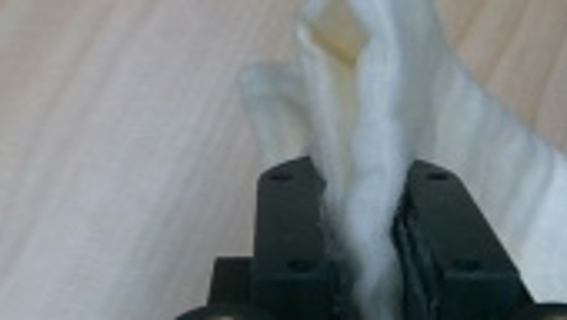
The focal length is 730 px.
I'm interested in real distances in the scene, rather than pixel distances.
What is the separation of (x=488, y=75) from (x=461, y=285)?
0.468ft

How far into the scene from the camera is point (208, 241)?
0.635 feet

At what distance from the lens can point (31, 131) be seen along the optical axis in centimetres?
21.0

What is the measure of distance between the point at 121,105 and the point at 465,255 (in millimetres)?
147

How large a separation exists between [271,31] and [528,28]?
0.250 ft

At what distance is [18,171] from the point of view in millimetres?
205

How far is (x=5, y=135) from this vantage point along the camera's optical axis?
0.210 metres

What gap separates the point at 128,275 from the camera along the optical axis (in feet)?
0.626

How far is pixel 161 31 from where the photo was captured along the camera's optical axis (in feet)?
0.728

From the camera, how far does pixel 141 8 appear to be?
0.740 ft

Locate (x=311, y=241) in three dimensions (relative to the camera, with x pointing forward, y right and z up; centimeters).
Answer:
(9.0, 0.4, -1.0)

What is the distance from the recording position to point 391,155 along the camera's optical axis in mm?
110

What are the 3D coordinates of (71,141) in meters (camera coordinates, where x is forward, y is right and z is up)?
(0.208, -0.060, 0.005)

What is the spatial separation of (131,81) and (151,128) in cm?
1.7

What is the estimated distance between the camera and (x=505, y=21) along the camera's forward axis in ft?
0.718

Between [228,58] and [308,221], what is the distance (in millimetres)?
129

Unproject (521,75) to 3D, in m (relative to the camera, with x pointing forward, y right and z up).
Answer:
(0.211, 0.069, 0.024)
